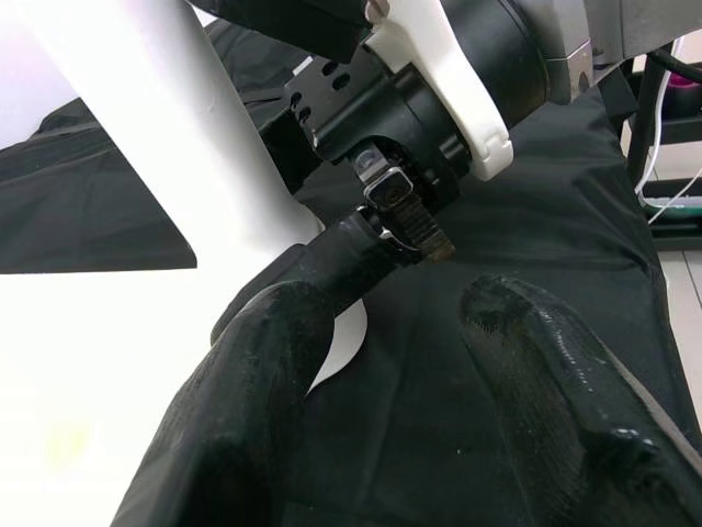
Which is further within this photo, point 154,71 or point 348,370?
point 348,370

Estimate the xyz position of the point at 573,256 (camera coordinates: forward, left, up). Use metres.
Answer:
(0.203, -0.099, 0.004)

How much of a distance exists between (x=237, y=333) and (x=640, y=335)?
0.17 m

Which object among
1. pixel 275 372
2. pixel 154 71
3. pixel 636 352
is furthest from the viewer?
pixel 636 352

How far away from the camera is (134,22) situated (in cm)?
11.3

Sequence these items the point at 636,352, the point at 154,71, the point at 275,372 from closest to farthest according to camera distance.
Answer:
the point at 275,372 < the point at 154,71 < the point at 636,352

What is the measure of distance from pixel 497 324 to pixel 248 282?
0.274 ft

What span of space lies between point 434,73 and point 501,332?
0.213 feet

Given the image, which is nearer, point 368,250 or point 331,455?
point 368,250

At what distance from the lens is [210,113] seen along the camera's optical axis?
12.9 cm

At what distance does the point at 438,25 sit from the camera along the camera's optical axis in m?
0.10

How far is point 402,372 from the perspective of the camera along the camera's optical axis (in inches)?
7.21

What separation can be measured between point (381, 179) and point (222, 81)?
0.06m

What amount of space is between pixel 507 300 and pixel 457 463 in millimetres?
95

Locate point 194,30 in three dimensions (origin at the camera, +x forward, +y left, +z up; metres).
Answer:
(0.120, 0.044, 0.064)

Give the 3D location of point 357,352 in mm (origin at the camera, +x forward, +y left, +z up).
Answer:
(192, 0, -38)

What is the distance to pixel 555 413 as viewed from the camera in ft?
0.20

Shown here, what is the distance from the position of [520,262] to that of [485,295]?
0.12m

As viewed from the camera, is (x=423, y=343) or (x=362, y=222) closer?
(x=362, y=222)

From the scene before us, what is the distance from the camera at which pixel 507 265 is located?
20.7 cm

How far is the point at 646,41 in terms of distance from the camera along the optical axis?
0.12 meters

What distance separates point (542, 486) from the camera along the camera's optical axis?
0.07m

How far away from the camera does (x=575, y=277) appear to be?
0.20m
